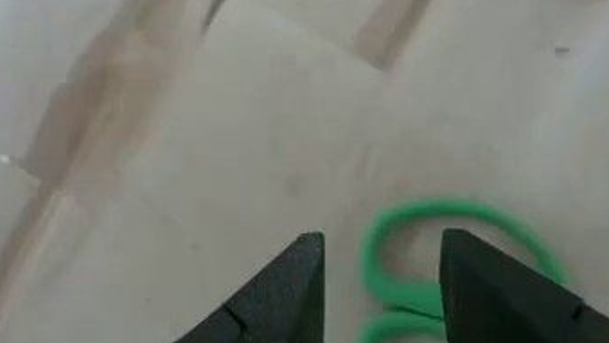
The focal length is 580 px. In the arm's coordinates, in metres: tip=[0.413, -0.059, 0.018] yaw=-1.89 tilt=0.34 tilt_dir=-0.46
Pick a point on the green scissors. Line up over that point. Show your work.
Green scissors: at (410, 316)
Spot straight below the gripper: (367, 231)
Offset right in the picture ≈ 0.010 m
Offset up in the picture ≈ -0.020 m
Picture right, in the arm's axes = (cos(yaw), sin(yaw)) = (cos(-1.89), sin(-1.89)) = (-0.314, -0.949)
Picture up, in the arm's axes = (-sin(yaw), cos(yaw)) = (0.949, -0.314)
Move = offset right × picture right + offset up × picture up = 0.010 × (-0.314, -0.949) + (-0.020) × (0.949, -0.314) = (-0.022, -0.003) m
Target = tip + move = (0.413, -0.059) + (-0.022, -0.003) = (0.391, -0.062) m
Distance to move = √((-0.022)² + (-0.003)²) = 0.022 m
Lined up already (within 0.02 m)? 0.022 ≥ 0.02, so no
